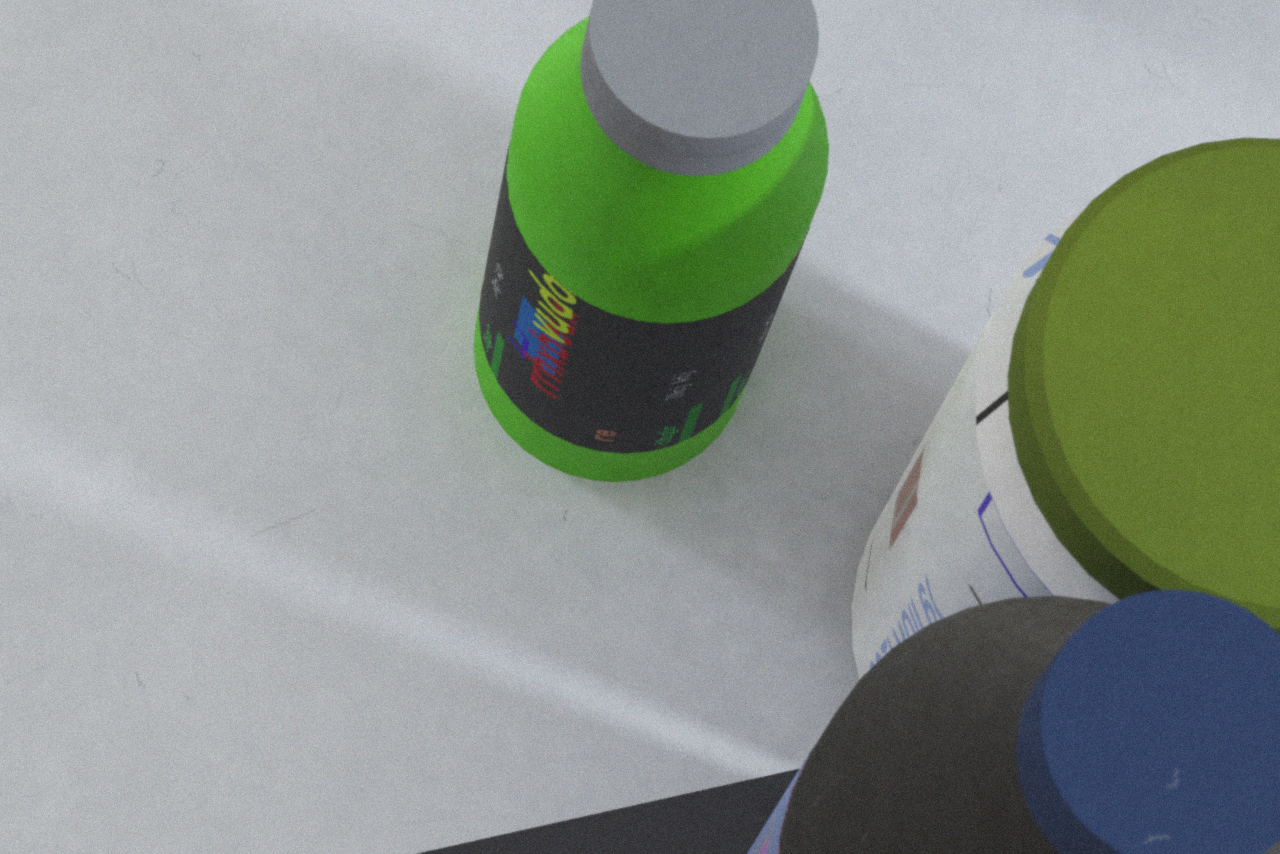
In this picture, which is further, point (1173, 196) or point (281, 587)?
point (281, 587)

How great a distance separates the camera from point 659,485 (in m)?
0.61

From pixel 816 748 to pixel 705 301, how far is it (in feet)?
0.30

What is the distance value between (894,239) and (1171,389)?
148 mm

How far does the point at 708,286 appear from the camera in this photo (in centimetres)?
53.0

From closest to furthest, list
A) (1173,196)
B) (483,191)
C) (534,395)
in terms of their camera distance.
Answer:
1. (1173,196)
2. (534,395)
3. (483,191)

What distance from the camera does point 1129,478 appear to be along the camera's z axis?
48.2 cm

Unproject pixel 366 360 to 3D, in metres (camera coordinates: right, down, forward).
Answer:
(-0.043, -0.011, 0.614)

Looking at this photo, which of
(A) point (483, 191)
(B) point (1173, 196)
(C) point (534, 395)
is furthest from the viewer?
(A) point (483, 191)

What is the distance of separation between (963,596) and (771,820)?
4.9cm

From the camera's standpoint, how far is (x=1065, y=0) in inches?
25.45

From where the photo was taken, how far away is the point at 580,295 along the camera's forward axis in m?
0.54

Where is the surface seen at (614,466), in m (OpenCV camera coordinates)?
(-0.004, 0.006, 0.604)

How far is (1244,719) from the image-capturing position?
40.2 centimetres

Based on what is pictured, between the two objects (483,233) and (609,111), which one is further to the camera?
(483,233)

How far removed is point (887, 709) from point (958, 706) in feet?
0.05

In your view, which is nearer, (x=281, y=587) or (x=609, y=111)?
(x=609, y=111)

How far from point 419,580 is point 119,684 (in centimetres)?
4.9

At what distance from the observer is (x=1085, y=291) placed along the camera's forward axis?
489 mm

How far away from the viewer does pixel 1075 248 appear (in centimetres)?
49.1

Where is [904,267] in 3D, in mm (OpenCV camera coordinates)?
(43, -26, 628)

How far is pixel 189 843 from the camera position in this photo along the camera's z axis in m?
0.59
